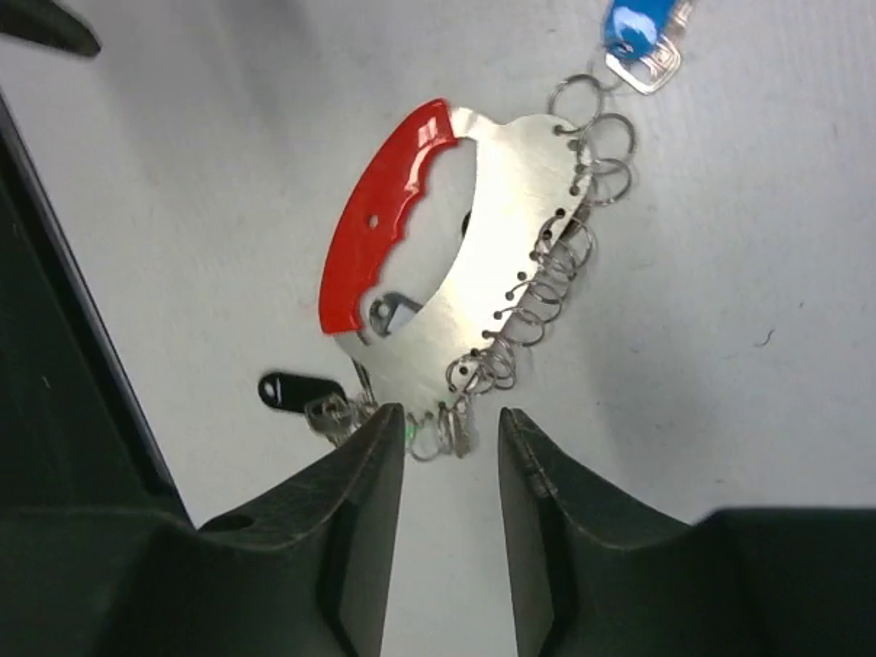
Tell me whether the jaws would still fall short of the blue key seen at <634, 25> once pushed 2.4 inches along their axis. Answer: Yes
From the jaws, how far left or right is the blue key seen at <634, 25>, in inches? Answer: Right: 2.7 inches
